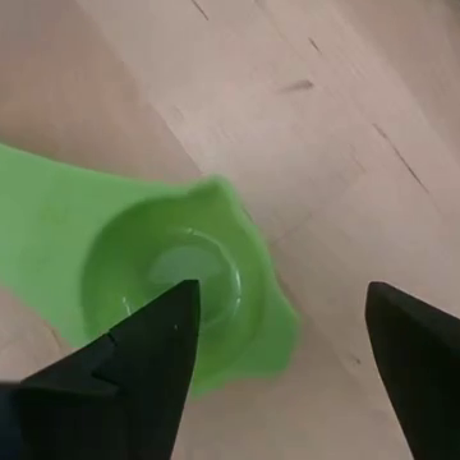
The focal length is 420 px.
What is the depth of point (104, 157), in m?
0.133
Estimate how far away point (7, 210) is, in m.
0.115
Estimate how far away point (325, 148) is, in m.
0.131
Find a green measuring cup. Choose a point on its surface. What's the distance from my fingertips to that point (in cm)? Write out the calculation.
Where the fingertips would meet: at (286, 300), depth ≈ 10.9 cm
Green measuring cup: at (87, 238), depth ≈ 11.0 cm
Ahead = object depth - fingertip depth = 11.0 - 10.9 = 0.1 cm
Right of the fingertips ≈ -5.3 cm
Down from the fingertips ≈ -1.6 cm
Total distance = √(ahead² + right² + down²) = √(0.1² + (-5.3)² + (-1.6)²) = 5.5 cm
